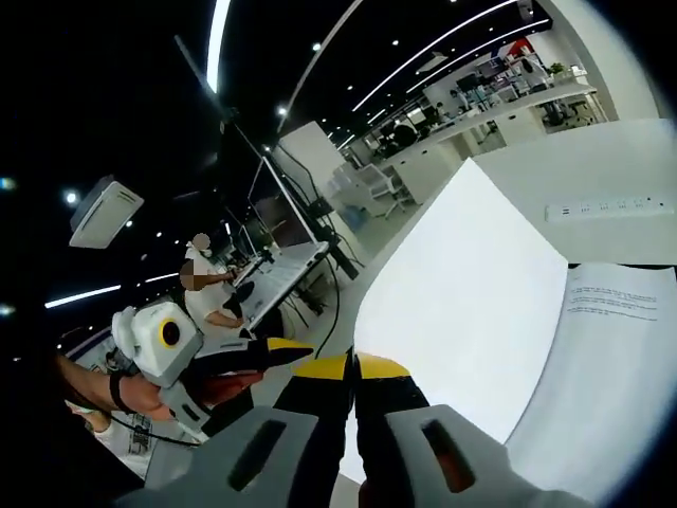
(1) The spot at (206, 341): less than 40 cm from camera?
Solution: Yes
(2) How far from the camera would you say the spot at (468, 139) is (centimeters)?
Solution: 244.0
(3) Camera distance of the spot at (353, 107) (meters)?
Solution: 4.363
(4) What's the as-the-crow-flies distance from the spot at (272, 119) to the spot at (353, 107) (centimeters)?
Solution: 201.2
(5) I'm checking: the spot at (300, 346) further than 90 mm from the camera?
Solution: Yes
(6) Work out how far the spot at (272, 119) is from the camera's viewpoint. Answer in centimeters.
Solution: 347.7
